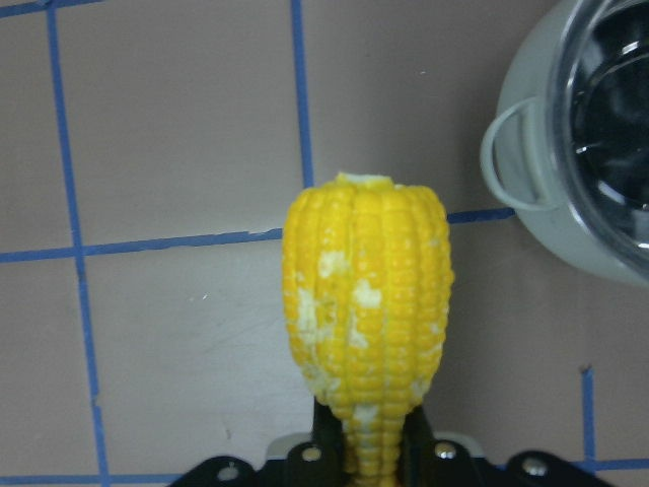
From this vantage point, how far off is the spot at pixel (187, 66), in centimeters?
Roughly 42.7 centimeters
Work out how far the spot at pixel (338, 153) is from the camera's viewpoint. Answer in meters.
Roughly 0.418 meters
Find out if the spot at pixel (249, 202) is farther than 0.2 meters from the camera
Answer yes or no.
Yes
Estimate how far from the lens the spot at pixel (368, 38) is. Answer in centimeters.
Roughly 40.7 centimeters
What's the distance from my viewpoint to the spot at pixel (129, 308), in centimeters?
Roughly 45.2 centimeters
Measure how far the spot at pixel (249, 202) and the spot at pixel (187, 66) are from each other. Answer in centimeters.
Roughly 13.6 centimeters
